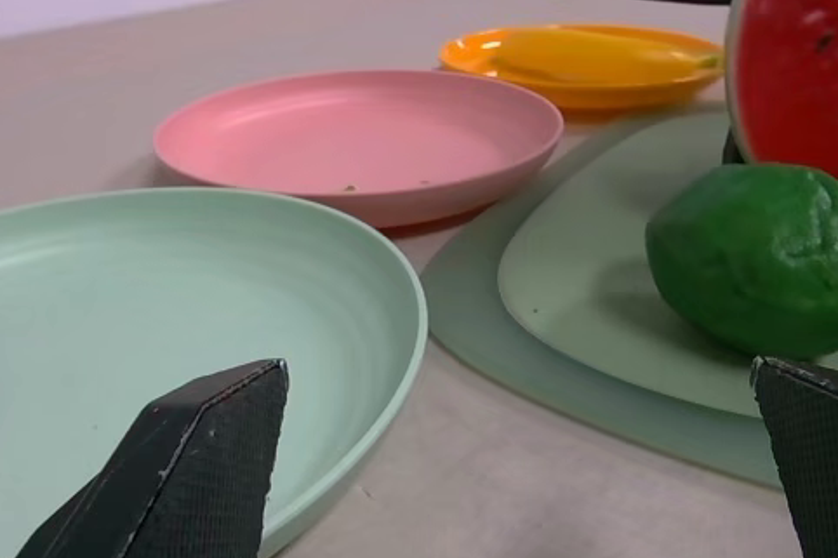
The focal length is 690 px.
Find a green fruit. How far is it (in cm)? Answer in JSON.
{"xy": [778, 258], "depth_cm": 16.3}
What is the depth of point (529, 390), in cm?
18.4
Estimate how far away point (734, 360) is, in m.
0.190
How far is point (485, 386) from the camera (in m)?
0.188
